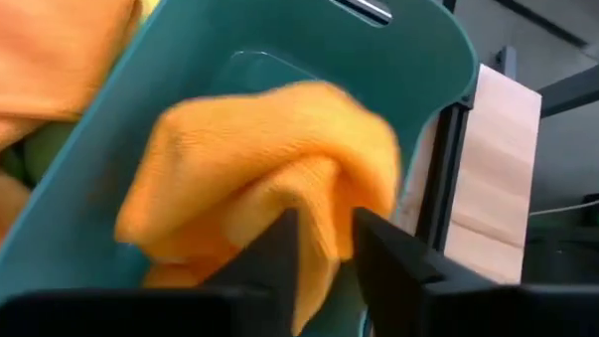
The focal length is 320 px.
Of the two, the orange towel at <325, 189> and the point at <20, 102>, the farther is the point at <20, 102>.
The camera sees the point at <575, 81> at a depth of 120.1 centimeters.
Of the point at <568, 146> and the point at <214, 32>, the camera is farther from the point at <568, 146>.
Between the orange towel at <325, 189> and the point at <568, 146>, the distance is 208.1 centimeters.
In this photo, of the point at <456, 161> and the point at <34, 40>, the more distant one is the point at <456, 161>.
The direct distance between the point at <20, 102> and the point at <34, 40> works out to 4.2 centimeters.
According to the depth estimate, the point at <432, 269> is 6.5 centimeters from the camera.
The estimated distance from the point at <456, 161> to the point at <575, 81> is 129.8 centimeters.
